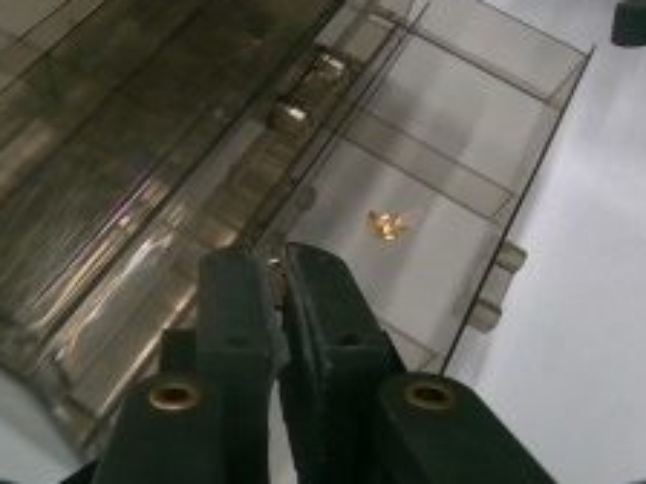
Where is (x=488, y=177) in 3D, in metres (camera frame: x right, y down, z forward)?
(0.074, -0.029, 0.305)

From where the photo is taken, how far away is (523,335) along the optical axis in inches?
10.46

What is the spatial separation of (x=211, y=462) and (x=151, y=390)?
0.047 feet

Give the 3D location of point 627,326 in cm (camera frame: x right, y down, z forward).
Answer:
(12.1, 3.5, 27.8)

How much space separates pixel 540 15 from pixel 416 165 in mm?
141

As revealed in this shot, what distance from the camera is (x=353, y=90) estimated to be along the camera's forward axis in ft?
1.018

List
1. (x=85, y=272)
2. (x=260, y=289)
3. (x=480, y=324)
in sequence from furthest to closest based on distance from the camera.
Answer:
(x=480, y=324), (x=85, y=272), (x=260, y=289)

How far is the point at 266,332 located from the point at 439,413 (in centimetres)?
2.4

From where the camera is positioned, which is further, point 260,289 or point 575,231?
point 575,231

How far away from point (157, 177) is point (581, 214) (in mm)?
220

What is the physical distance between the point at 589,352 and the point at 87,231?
0.211 metres

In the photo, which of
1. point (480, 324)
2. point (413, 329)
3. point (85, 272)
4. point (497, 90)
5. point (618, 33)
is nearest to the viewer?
point (85, 272)

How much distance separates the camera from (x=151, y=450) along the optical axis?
61mm

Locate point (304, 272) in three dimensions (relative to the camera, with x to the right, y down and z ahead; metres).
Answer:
(-0.003, 0.005, 0.102)

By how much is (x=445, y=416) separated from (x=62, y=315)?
8.3 centimetres

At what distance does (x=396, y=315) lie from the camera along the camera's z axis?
257 millimetres

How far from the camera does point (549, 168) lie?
1.035 ft

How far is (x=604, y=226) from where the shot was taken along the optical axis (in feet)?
0.997

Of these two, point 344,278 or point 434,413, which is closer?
point 434,413

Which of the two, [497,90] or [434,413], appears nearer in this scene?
[434,413]

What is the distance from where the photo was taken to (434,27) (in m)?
0.278

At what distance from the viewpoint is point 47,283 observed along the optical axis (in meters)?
0.124

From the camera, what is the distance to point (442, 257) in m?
0.276
